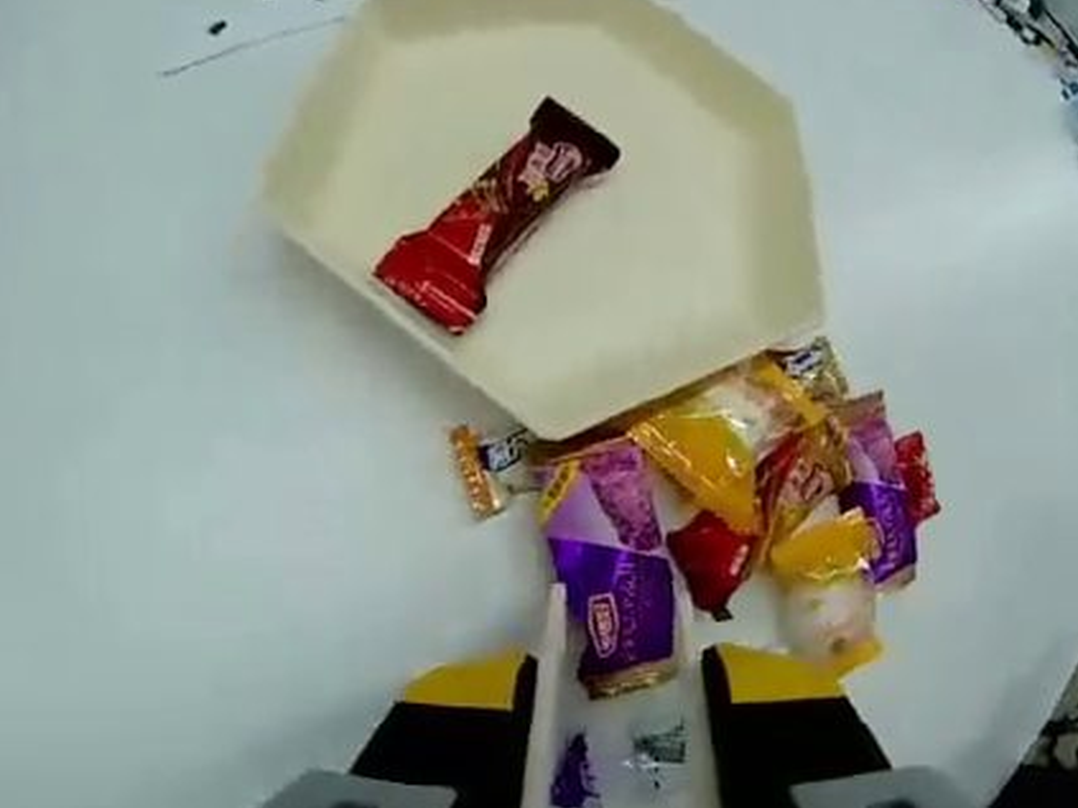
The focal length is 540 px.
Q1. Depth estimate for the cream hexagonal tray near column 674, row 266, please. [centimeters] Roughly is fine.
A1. 20 cm

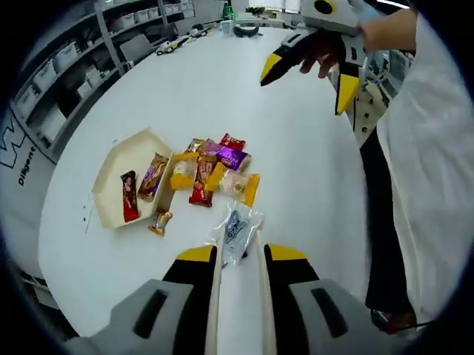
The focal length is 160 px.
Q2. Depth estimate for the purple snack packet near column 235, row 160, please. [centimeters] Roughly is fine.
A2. 24 cm

